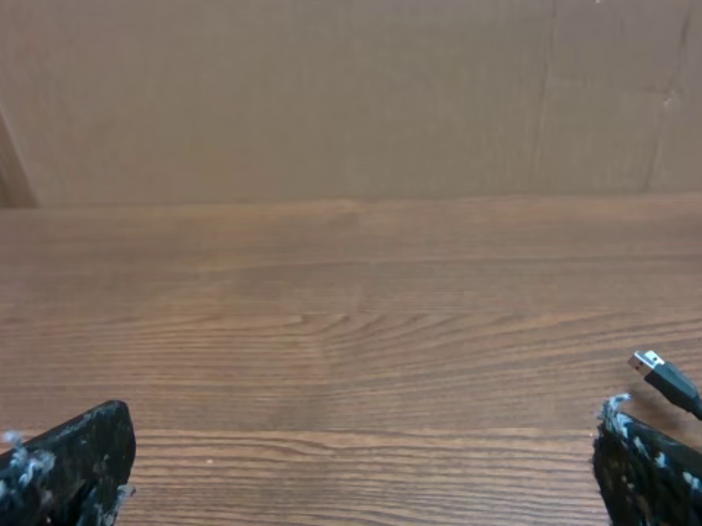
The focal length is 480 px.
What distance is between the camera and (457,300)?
1.362 feet

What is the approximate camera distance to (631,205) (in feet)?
1.814

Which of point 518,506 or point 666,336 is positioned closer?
point 518,506

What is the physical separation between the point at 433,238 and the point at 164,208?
0.365 metres

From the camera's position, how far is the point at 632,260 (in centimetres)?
44.8

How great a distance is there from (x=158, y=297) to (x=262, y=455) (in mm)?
225

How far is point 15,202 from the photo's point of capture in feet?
2.246

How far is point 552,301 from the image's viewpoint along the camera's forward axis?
402mm

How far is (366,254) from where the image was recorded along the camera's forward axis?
0.497m

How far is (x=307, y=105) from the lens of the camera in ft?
1.895

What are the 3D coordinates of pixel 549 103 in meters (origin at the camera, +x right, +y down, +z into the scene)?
(0.234, -0.189, 0.549)

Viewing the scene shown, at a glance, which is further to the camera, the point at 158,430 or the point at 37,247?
the point at 37,247

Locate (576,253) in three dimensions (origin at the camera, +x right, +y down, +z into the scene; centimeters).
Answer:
(22.7, -1.0, 46.6)

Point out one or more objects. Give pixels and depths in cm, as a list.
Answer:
- brown cardboard wall (340, 88): 56.4 cm

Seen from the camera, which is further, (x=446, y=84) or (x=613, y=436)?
(x=446, y=84)

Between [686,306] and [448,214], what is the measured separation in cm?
26.6

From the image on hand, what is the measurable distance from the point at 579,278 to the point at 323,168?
1.103ft

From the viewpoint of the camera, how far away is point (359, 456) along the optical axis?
285 mm
